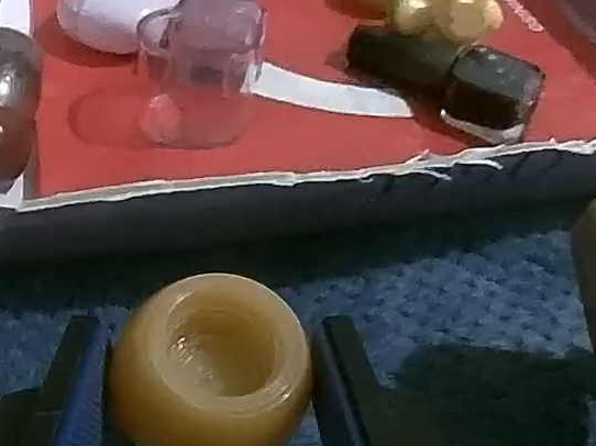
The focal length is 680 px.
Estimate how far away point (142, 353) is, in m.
0.107
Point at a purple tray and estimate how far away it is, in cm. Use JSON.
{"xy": [322, 213], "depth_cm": 17.9}
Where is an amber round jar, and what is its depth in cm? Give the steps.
Position in the image: (209, 371)
Edges: (108, 381), (312, 369)
Size in the image = sqrt((312 - 108)**2 + (381 - 369)**2) = 204 px
Real size ~ 3.4 cm
Depth = focal length * real size / size in the image = 680 * 3.4 / 204 = 11.3 cm
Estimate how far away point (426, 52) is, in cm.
24.6
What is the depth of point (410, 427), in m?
0.085
